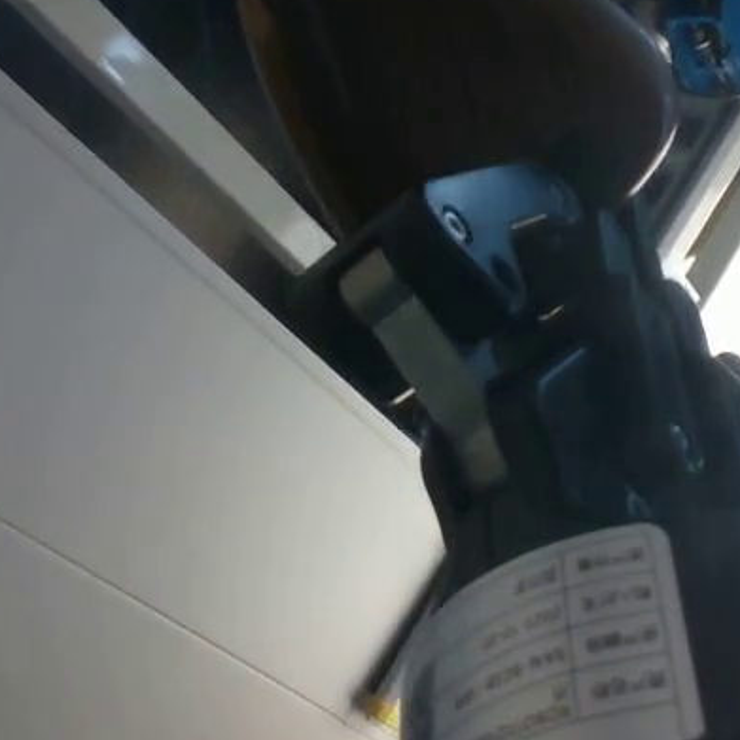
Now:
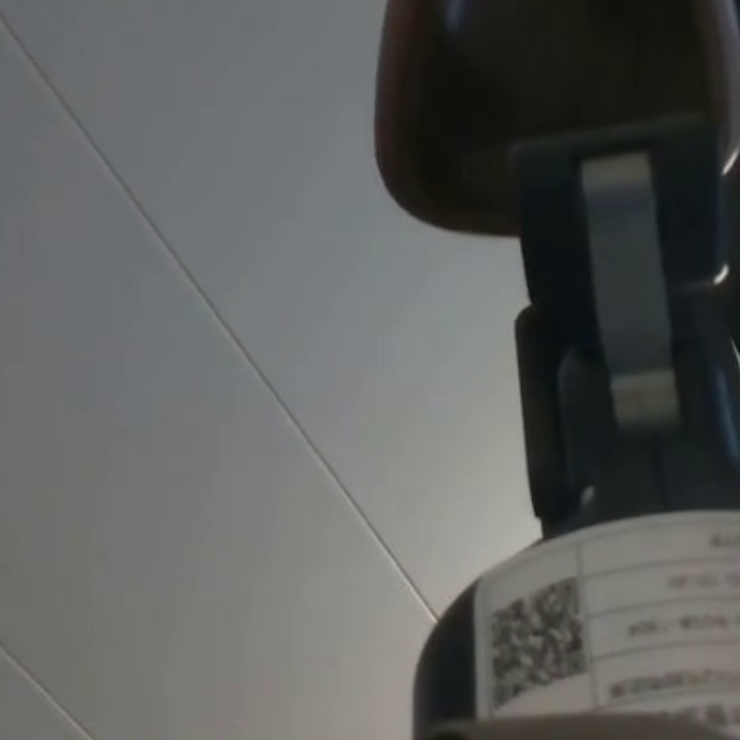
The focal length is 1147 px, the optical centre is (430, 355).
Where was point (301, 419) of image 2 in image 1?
out of view
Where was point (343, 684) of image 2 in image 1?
[59, 680]
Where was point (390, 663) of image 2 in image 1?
[99, 644]
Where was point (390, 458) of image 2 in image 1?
[27, 462]
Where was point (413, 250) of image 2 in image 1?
out of view
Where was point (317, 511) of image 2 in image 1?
out of view
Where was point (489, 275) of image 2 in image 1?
[63, 261]
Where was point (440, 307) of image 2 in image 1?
[24, 306]
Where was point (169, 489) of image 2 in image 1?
out of view
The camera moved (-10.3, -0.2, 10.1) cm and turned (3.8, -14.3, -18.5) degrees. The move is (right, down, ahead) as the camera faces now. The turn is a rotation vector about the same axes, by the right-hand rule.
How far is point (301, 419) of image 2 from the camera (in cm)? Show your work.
Match in image 1: out of view, so can't triangulate
Estimated depth ≈ 114.7 cm
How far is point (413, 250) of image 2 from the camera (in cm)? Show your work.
Match in image 1: out of view, so can't triangulate
Estimated depth ≈ 116.3 cm
